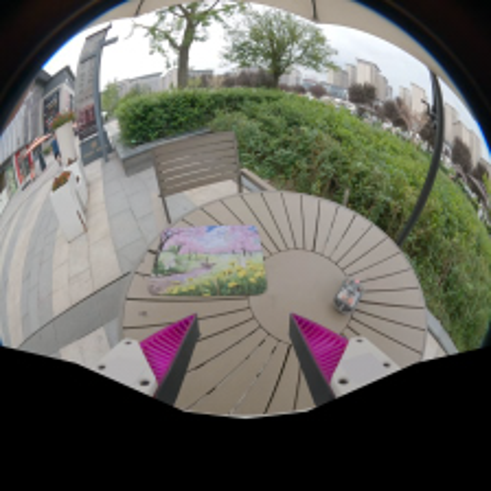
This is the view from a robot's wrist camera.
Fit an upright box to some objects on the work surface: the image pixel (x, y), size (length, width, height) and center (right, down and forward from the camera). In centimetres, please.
- small transparent jar: [349, 292]; [9.0, 6.0, 2.9]; [23.4, 11.6, 38.5] cm

